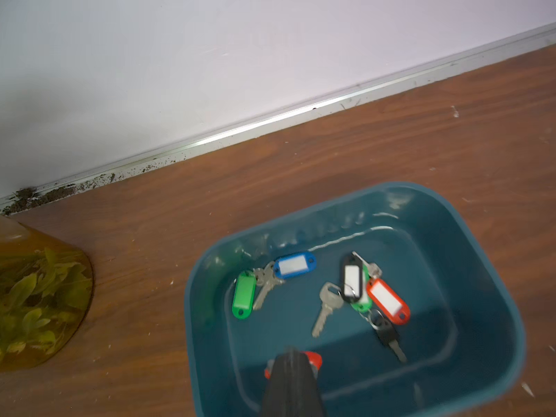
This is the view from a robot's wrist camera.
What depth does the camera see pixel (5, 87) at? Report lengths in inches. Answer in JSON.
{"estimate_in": 10.7}

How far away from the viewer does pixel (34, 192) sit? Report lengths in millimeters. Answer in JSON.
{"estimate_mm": 381}

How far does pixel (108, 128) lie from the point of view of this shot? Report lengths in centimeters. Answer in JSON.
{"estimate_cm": 33.8}

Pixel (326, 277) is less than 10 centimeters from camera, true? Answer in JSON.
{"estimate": false}

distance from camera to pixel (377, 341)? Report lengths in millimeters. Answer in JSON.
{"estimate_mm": 217}

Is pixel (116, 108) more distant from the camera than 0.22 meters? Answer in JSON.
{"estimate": true}

